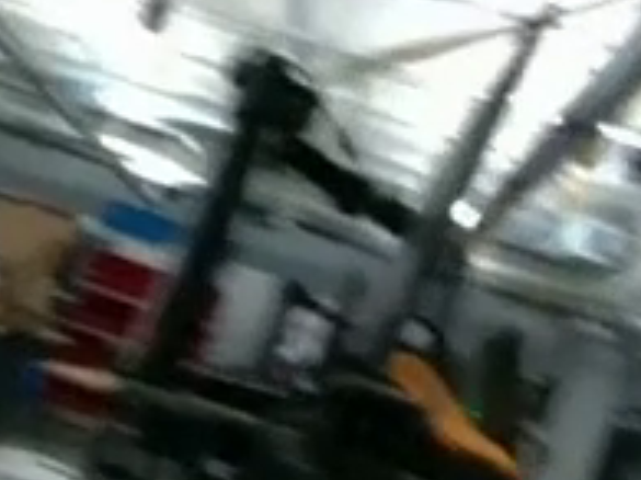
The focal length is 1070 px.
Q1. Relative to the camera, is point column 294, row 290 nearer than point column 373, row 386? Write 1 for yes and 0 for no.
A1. 0

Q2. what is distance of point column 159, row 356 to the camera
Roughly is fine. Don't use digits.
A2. One hundred nineteen centimetres

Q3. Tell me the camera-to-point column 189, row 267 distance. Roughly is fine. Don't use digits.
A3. One hundred twenty-one centimetres

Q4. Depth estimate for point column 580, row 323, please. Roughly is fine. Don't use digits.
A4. Five hundred sixty centimetres

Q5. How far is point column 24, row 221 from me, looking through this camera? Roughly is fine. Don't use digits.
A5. Three hundred centimetres

